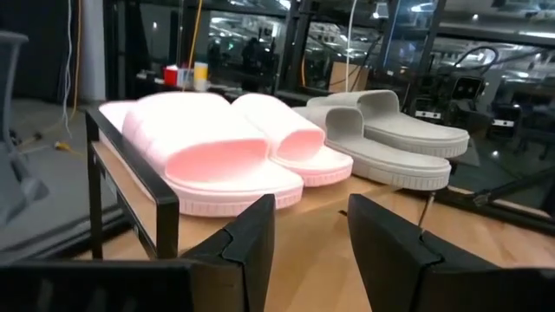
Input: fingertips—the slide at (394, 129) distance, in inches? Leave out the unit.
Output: 12.2
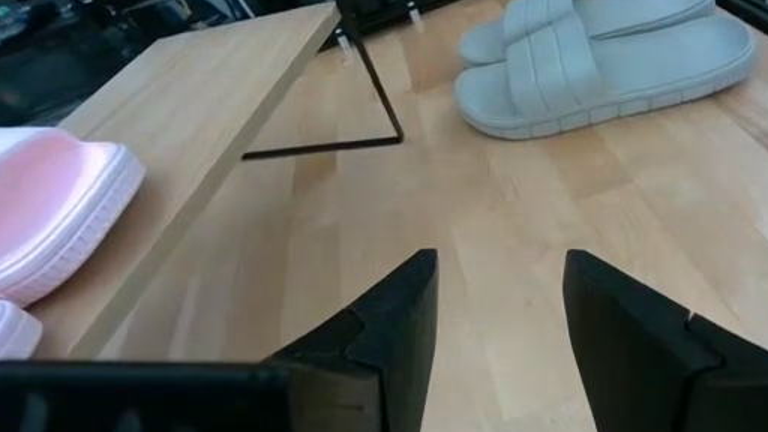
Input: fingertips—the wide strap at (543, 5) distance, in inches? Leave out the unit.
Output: 16.7
